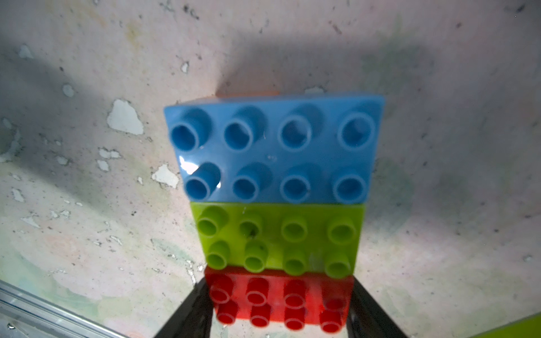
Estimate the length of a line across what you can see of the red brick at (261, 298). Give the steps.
True span ≈ 5.9 cm
Edge pixels: (209, 294), (348, 305)
Span in the image = √((348 - 209)² + (305 - 294)²) = 139 px
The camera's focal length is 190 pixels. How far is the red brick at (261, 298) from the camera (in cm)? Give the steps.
Distance = focal length × true span / span in the image = 190 × 5.9 / 139 = 8.1 cm
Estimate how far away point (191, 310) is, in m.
0.071
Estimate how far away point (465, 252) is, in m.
0.109
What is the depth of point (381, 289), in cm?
13.0
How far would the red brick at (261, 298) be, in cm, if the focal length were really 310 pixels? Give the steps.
Distance = focal length × true span / span in the image = 310 × 5.9 / 139 = 13.2 cm
